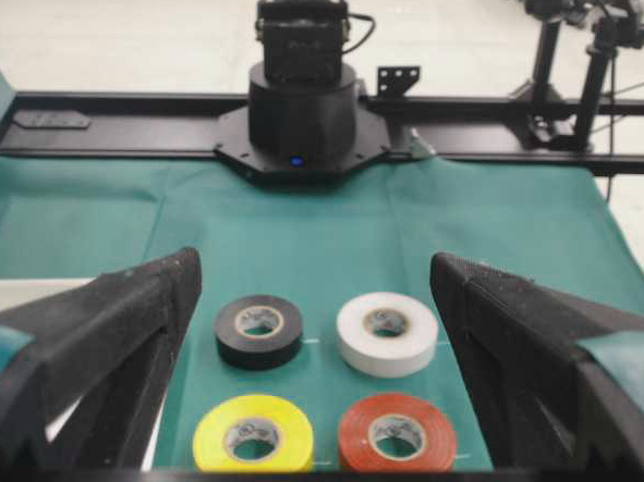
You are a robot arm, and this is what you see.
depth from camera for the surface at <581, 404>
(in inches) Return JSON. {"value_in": 3.7}
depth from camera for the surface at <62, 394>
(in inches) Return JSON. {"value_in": 3.6}
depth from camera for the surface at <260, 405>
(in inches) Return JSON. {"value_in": 18.0}
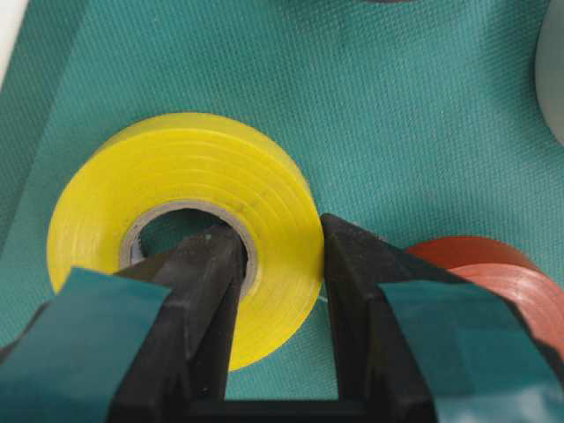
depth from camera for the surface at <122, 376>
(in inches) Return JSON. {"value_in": 2.8}
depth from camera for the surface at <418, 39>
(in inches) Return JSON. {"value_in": 6.1}
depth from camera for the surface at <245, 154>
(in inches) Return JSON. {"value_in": 5.3}
